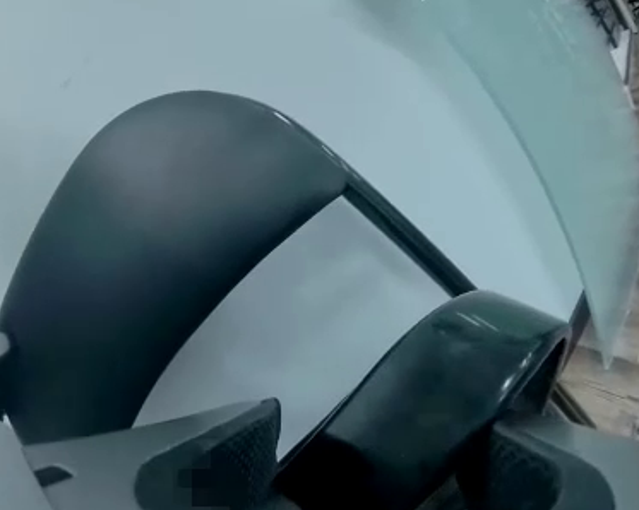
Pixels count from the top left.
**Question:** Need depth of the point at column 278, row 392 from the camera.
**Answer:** 32.2 centimeters or so.

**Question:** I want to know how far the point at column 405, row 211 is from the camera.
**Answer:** Depth: 36.4 centimeters.

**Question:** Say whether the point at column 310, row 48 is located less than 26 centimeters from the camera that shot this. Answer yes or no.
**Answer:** no

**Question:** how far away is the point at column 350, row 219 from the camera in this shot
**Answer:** Approximately 34.7 centimeters.

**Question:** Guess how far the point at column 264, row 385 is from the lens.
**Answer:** That's 31.8 centimeters.

